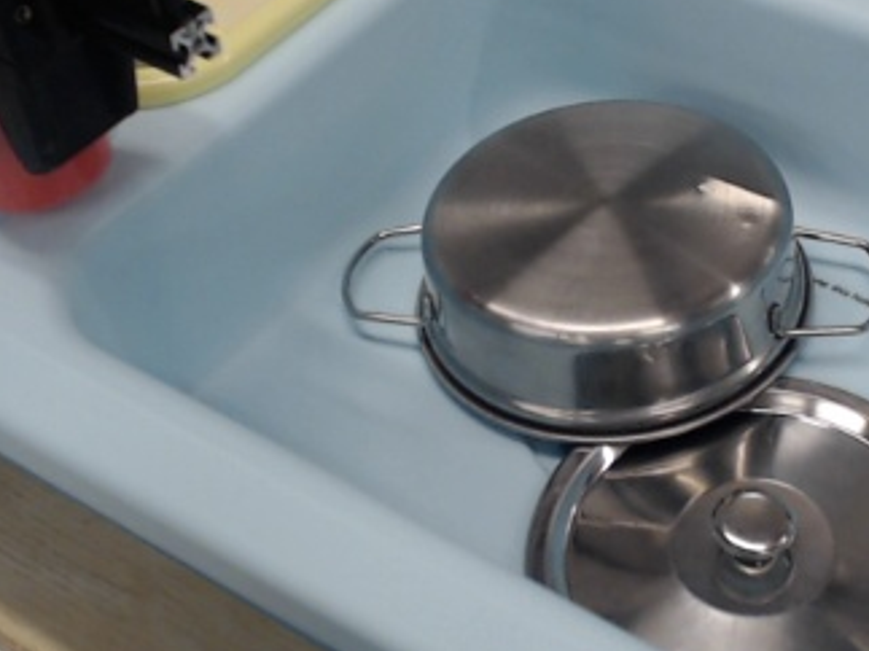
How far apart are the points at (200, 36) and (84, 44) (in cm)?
3.0
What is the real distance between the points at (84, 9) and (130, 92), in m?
0.04
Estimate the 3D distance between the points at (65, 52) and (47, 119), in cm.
1.4
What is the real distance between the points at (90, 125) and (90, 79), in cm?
1.0
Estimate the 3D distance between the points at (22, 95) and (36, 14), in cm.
1.7
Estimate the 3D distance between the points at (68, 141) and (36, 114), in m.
0.02
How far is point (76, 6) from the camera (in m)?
0.29
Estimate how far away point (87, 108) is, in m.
0.32
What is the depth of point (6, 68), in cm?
29.3
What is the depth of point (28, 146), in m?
0.31
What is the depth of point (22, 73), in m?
0.29
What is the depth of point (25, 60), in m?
0.29
